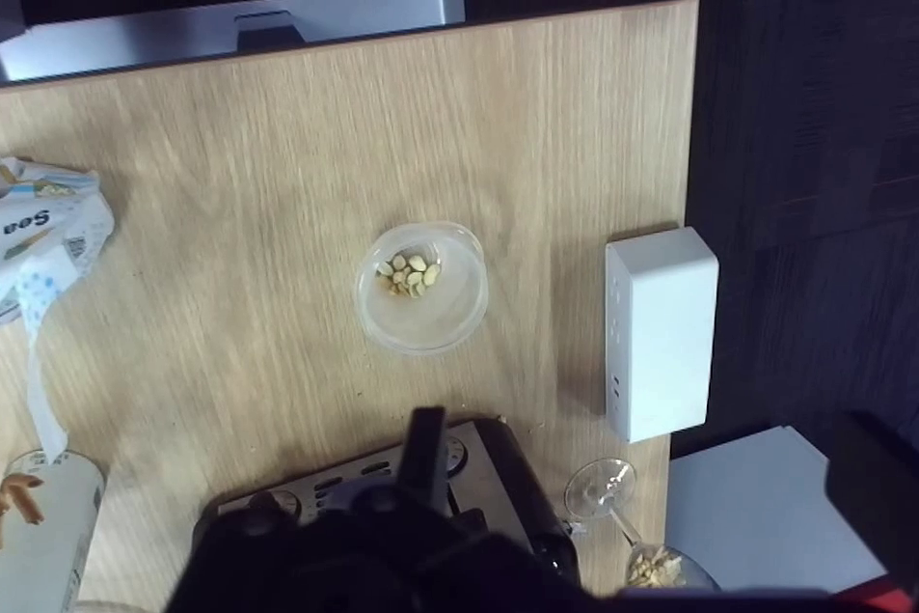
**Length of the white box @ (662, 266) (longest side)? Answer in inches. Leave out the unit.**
7.2

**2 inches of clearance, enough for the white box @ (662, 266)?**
No.

